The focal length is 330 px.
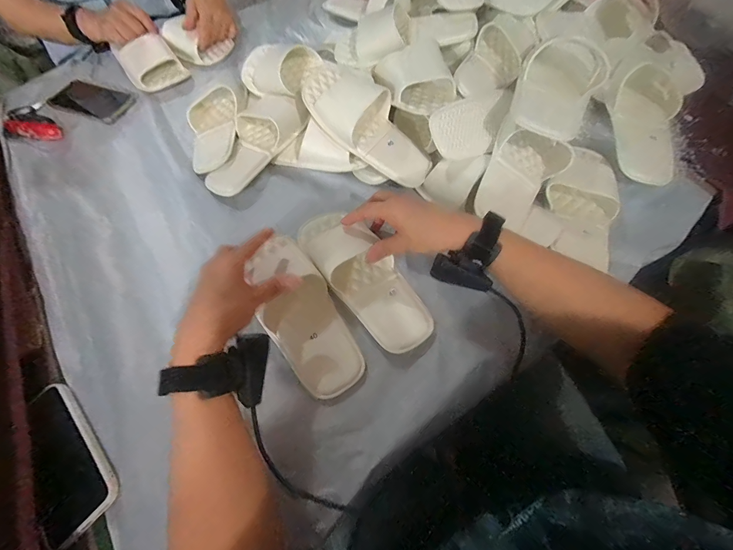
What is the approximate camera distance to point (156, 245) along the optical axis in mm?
495

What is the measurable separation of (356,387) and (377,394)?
0.086 ft

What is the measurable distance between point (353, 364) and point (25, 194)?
24.32 inches

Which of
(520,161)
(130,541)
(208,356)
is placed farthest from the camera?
(520,161)

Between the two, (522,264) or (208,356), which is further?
(522,264)

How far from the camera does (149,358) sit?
0.425 meters

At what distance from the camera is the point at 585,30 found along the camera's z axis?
23.03 inches

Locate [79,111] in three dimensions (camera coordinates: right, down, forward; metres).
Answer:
(-0.546, -0.311, 0.628)

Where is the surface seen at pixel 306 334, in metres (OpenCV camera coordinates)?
(-0.074, 0.074, 0.412)

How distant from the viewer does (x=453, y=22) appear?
0.564 meters

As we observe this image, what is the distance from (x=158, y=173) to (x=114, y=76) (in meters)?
0.317

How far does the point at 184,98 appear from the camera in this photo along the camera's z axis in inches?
24.67

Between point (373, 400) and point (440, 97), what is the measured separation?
0.458 meters

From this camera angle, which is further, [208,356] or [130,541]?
[130,541]

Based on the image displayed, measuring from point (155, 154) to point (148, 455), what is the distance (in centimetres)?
47.2

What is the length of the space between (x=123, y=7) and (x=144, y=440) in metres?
0.769

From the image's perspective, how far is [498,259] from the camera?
1.175 ft

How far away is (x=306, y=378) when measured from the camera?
388 millimetres

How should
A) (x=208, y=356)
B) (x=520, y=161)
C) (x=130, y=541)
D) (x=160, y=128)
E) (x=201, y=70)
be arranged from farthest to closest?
(x=201, y=70), (x=160, y=128), (x=520, y=161), (x=130, y=541), (x=208, y=356)

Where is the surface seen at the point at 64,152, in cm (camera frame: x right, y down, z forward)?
(-53.6, -21.8, 58.7)

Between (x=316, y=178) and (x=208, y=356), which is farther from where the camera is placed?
(x=316, y=178)

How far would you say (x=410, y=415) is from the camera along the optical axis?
38.0cm

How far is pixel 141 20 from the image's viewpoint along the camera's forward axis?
64.8 centimetres
